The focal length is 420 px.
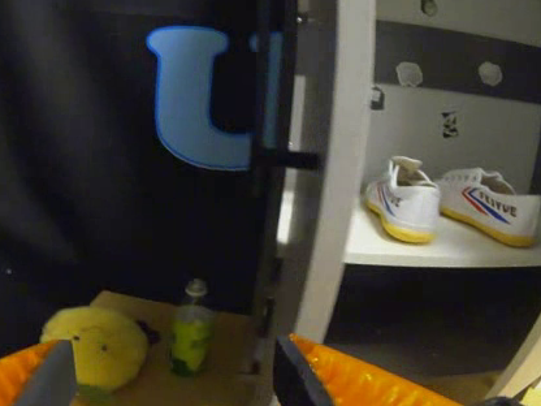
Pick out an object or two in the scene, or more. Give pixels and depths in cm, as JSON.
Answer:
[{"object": "shelf", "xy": [446, 247], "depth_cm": 48.9}, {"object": "yellow plush toy", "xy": [102, 348], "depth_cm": 56.4}, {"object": "green bottle", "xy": [191, 328], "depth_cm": 60.5}]

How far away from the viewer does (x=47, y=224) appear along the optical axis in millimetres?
796

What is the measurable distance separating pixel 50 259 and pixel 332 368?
2.784 ft

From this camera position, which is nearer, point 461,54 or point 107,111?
point 461,54

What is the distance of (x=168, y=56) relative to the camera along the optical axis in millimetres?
702

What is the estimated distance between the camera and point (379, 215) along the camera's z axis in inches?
23.18

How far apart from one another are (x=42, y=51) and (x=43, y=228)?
1.405 ft

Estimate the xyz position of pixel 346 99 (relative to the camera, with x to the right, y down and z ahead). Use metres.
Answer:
(0.032, -0.046, 0.163)

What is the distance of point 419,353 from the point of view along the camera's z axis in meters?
0.566

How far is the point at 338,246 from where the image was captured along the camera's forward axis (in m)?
0.184

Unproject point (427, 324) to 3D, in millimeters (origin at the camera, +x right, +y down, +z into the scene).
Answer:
(271, 233, 643)

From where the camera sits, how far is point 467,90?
0.667 metres

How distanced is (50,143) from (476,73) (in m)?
0.831

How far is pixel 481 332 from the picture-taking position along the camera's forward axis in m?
0.613

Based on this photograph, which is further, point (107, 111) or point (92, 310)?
point (107, 111)

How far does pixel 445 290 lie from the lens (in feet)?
2.480

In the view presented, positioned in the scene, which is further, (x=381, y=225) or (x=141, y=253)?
(x=141, y=253)

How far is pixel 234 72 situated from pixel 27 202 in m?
0.530
